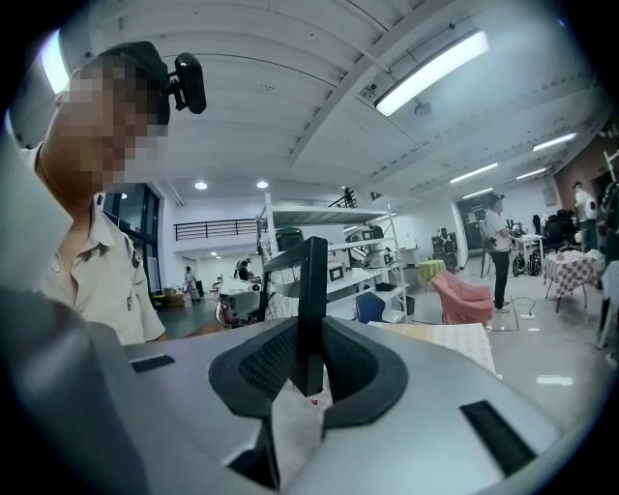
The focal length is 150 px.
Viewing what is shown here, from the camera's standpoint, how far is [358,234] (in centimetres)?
210.3

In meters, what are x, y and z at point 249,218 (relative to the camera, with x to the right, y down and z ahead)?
(-3.254, -1.427, 7.244)

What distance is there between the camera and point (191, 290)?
528.1cm

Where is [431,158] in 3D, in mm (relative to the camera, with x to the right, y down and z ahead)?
(2571, -1880, 2294)

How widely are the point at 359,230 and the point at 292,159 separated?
57.27 inches

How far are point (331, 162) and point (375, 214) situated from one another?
124.0 cm

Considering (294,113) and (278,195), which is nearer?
(294,113)

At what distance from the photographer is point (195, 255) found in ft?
21.752

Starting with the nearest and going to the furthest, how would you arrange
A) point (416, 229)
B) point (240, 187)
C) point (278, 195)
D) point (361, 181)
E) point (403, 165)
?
point (403, 165)
point (361, 181)
point (416, 229)
point (240, 187)
point (278, 195)

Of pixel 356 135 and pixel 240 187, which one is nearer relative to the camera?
pixel 356 135

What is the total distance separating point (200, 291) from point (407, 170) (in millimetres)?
9427

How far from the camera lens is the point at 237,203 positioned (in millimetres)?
7025

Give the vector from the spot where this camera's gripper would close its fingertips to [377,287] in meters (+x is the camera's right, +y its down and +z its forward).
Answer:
(1.126, 0.646, 2.175)

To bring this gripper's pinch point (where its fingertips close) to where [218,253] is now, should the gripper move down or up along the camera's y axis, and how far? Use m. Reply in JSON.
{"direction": "down", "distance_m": 0.362}

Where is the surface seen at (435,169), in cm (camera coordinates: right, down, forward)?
(314.2, -193.2, 276.2)

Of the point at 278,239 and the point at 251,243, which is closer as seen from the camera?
the point at 278,239

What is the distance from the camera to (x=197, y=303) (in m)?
4.886

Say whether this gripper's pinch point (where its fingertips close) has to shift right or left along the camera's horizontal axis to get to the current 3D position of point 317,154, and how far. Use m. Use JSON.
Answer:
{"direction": "right", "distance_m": 0.114}

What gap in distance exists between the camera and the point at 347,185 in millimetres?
2754

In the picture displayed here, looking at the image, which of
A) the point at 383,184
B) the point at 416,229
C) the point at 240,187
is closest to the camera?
the point at 383,184

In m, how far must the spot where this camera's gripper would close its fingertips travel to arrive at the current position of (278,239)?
1.375

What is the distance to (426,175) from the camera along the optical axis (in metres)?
3.084

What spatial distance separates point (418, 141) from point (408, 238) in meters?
4.365

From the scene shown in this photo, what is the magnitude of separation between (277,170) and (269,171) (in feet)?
0.396

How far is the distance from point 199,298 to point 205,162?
632.1 centimetres

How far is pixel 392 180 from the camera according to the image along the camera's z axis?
330.9 cm

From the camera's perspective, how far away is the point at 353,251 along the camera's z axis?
540.2cm
